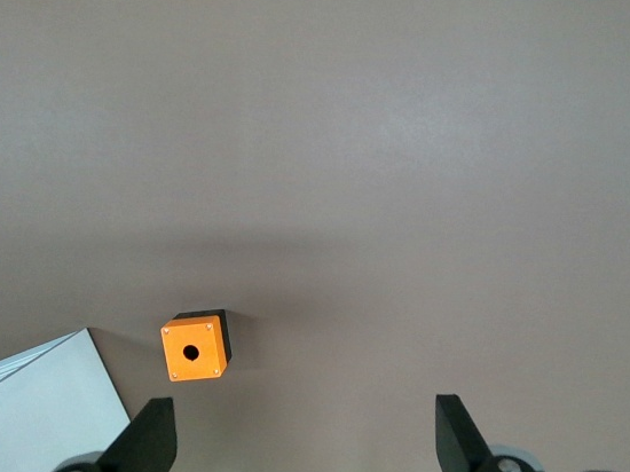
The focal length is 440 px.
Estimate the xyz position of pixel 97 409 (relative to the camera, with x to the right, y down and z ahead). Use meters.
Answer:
(-0.309, 0.248, 0.639)

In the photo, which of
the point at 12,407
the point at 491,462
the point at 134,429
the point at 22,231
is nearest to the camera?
the point at 491,462

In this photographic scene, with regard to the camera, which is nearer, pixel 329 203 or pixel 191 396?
pixel 329 203

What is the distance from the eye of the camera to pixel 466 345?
645 millimetres

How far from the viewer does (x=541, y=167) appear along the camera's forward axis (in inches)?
23.53

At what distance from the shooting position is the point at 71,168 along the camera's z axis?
650 millimetres

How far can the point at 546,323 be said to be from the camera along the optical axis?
2.069 feet

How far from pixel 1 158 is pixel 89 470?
69.4 cm

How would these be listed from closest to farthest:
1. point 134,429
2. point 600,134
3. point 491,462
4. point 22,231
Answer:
point 491,462 < point 134,429 < point 600,134 < point 22,231

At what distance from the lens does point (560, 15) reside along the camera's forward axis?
56.6cm

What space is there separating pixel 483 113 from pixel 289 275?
353 mm

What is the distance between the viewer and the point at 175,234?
0.653 m

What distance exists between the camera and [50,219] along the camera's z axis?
663 mm

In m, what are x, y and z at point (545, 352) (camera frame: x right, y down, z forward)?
(0.343, 0.173, 0.637)

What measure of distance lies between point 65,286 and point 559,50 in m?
0.777

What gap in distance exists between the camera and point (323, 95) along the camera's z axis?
60.6 cm

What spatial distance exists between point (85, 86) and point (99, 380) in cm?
42.5

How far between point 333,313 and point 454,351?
0.617 ft

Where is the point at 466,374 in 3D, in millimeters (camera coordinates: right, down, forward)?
(228, 207, 652)

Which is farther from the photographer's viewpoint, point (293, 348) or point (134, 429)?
point (293, 348)

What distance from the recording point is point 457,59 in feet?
1.919

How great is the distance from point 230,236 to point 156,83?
0.235 m
